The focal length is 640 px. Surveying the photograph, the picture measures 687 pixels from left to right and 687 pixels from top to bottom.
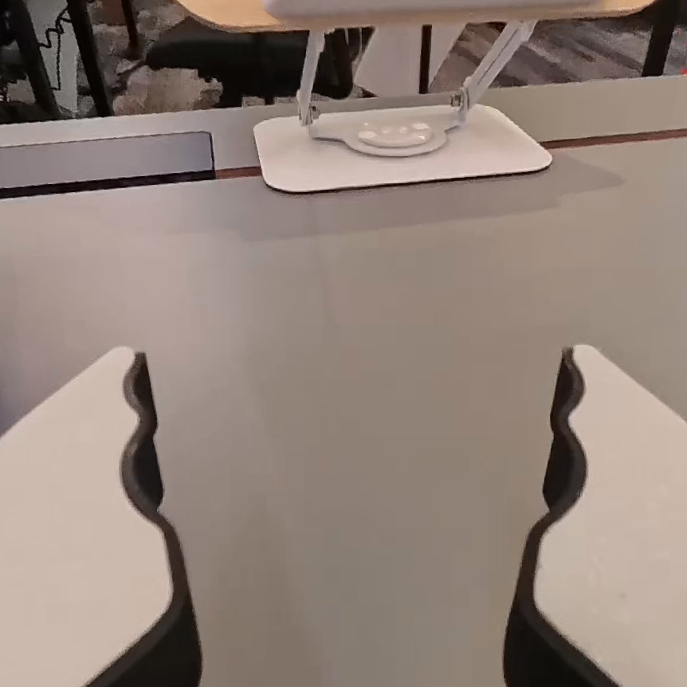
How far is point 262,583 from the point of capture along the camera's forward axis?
8.38 inches

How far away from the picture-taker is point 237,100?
6.265 feet

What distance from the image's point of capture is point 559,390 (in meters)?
0.121

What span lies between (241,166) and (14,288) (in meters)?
0.212

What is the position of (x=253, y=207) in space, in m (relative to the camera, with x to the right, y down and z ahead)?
(-0.063, -0.093, 0.461)

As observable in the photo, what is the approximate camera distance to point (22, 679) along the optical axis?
0.063 meters

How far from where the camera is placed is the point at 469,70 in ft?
11.655

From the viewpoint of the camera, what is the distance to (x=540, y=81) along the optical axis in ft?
10.917

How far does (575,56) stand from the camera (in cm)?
370.2

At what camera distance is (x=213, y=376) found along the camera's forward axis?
306mm

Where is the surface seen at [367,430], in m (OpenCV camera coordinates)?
(0.010, 0.038, 0.272)

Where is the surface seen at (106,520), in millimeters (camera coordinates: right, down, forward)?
(-30, 23, 82)

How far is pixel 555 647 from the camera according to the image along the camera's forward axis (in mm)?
65
